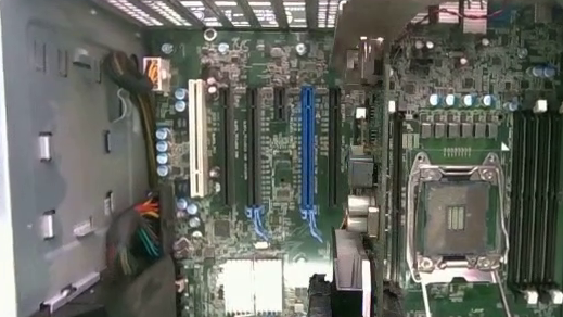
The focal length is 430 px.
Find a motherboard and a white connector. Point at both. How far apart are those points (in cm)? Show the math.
Motherboard: at (269, 136), depth ≈ 32.7 cm
White connector: at (196, 86), depth ≈ 31.0 cm
Gap across the image ≈ 6.2 cm
Depth gap = 32.7 - 31.0 = 1.7 cm
Distance = √(gap across the image² + depth gap²) = √(6.2² + 1.7²) = 6.4 cm
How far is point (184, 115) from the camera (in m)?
0.321
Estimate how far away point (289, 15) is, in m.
0.284
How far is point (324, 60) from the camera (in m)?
0.324
